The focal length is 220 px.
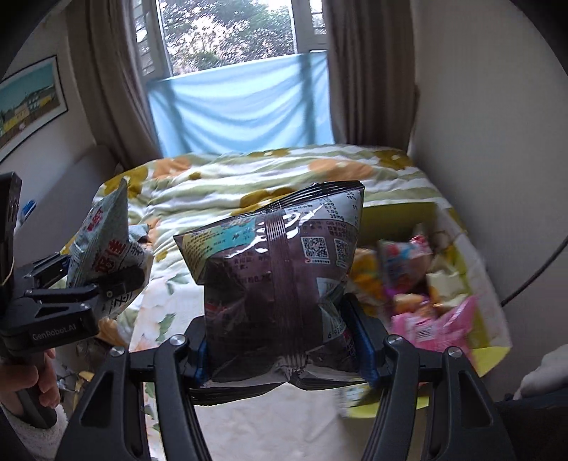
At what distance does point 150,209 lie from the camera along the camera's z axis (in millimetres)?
974

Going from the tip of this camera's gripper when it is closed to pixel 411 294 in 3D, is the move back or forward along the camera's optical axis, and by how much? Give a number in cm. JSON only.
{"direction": "forward", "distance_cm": 14.3}

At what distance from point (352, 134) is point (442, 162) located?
0.580 m

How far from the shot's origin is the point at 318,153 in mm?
1076

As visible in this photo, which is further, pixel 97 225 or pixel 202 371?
pixel 97 225

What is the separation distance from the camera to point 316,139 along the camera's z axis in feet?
4.615

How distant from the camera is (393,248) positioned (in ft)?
1.063

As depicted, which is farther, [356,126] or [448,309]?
[356,126]

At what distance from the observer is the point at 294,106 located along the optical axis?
4.102 ft

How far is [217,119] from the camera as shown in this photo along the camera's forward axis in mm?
1274

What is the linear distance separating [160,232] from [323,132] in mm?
1199

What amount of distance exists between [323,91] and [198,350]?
4.974 ft

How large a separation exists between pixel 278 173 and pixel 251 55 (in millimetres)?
888

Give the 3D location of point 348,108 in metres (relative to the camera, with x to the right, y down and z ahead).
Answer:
(0.384, -0.777, 1.081)

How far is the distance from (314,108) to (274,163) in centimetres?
61.0

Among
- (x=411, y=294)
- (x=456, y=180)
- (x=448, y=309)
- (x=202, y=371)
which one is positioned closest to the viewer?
(x=202, y=371)

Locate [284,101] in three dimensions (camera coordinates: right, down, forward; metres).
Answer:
(0.011, -0.909, 1.223)

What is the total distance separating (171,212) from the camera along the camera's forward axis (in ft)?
3.046

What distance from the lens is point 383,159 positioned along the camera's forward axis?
39.81 inches

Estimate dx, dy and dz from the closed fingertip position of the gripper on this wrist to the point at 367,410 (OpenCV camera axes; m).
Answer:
(0.085, 0.135, 0.030)

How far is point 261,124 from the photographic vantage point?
1326 millimetres

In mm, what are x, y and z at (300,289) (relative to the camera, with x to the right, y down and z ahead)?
(6, 18, 78)

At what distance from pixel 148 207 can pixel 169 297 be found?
79.3cm

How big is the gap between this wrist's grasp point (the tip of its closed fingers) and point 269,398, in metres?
0.242

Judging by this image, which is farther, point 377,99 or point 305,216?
point 377,99

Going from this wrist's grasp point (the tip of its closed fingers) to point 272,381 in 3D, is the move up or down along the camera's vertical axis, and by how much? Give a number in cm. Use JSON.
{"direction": "down", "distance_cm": 2.6}

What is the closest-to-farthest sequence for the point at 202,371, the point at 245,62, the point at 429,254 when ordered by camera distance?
1. the point at 202,371
2. the point at 429,254
3. the point at 245,62
